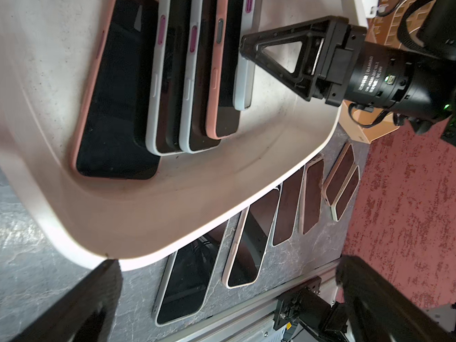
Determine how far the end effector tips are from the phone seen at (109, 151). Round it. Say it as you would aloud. Six inches.
